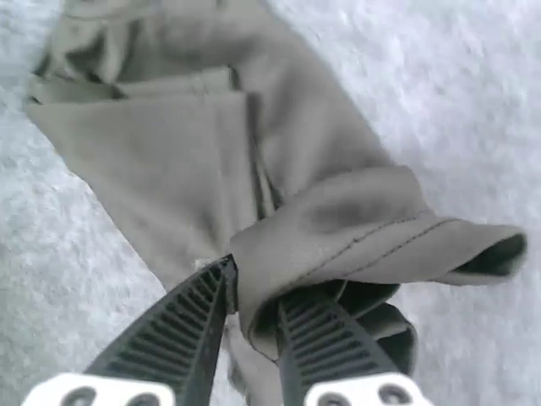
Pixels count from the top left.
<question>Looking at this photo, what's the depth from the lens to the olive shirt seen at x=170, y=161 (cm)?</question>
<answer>About 19.0 cm.</answer>
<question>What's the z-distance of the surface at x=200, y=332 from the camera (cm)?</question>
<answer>The depth is 9.4 cm.</answer>
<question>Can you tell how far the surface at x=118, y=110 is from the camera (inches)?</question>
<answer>About 7.2 in.</answer>
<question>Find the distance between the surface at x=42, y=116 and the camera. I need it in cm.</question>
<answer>Somewhere near 18.7 cm.</answer>
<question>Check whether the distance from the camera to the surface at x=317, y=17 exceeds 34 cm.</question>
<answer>no</answer>
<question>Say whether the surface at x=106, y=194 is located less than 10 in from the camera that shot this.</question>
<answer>yes</answer>
